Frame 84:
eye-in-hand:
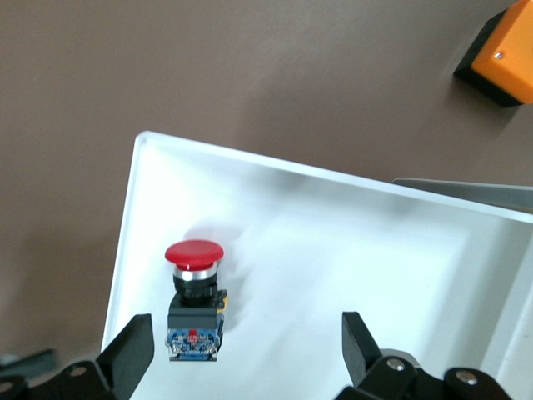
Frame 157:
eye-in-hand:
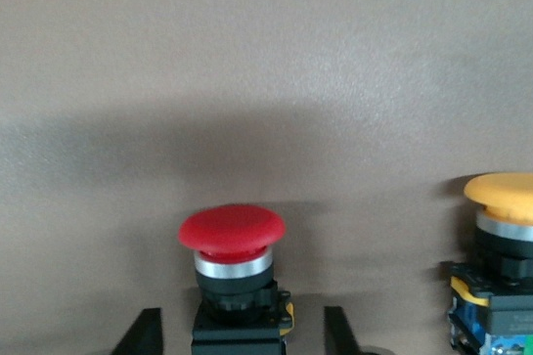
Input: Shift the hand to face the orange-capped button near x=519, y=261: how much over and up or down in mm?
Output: Needs 95 millimetres right and 38 millimetres up to point at the orange-capped button near x=519, y=261.
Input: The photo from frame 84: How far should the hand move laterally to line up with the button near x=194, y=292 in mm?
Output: 38 millimetres left or so.
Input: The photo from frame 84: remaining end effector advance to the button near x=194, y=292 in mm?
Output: 48 millimetres in the pointing direction.
